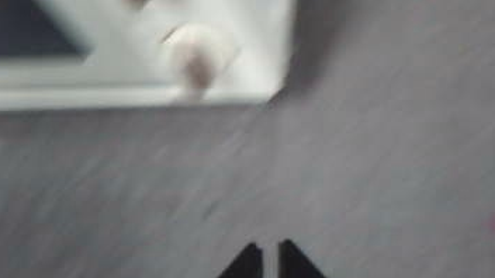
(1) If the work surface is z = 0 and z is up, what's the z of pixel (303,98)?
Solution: 0.0 cm.
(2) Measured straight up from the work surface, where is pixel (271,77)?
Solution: 4.6 cm.
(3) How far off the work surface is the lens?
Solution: 32.3 cm.
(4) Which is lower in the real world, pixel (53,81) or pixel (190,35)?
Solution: Pixel (53,81).
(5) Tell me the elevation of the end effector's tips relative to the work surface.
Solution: 20.7 cm.
